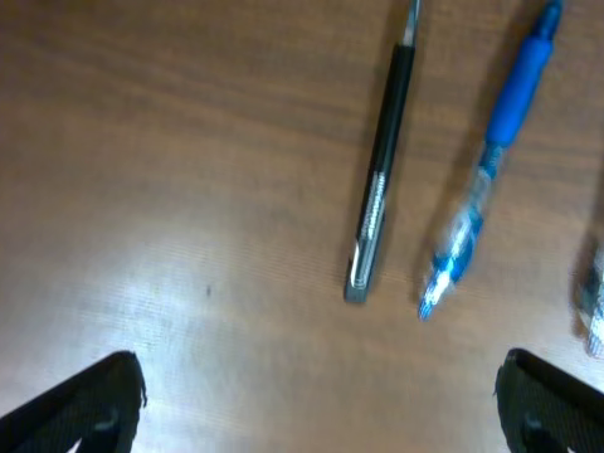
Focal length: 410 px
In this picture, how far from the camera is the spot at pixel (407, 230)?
189 mm
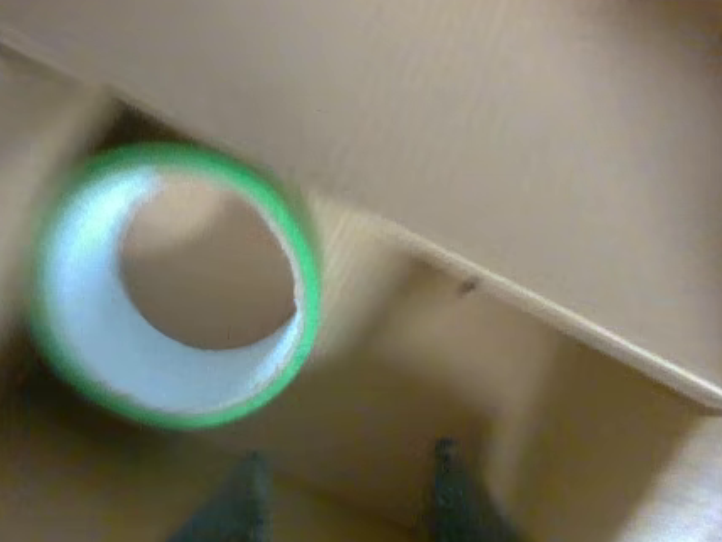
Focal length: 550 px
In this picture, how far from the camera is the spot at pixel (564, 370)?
220 mm
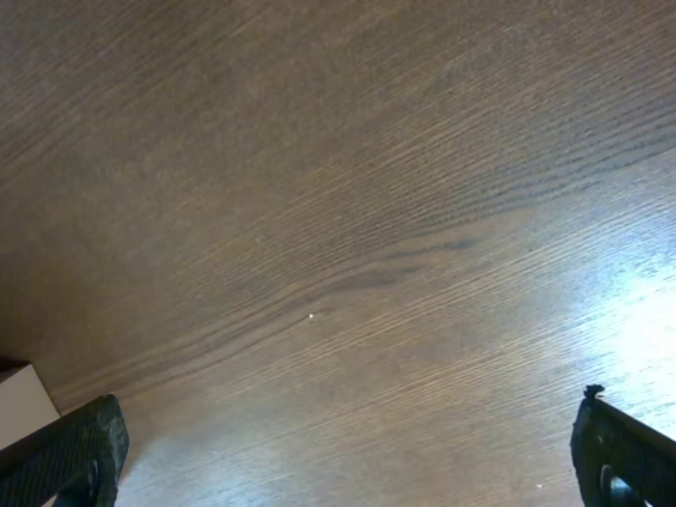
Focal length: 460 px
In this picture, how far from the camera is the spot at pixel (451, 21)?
237 mm
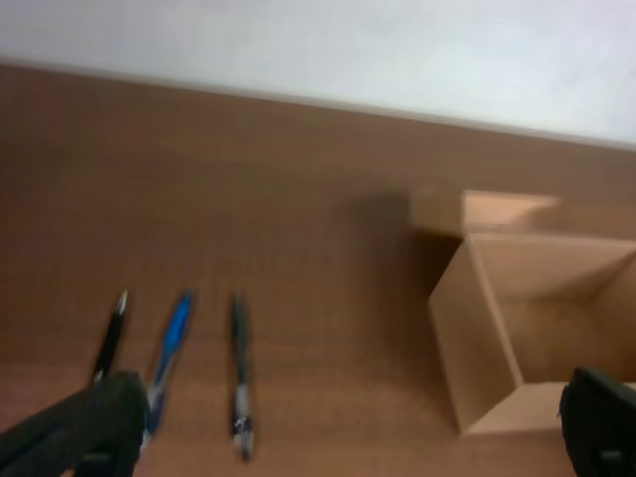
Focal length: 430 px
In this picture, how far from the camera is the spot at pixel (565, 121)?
652 mm
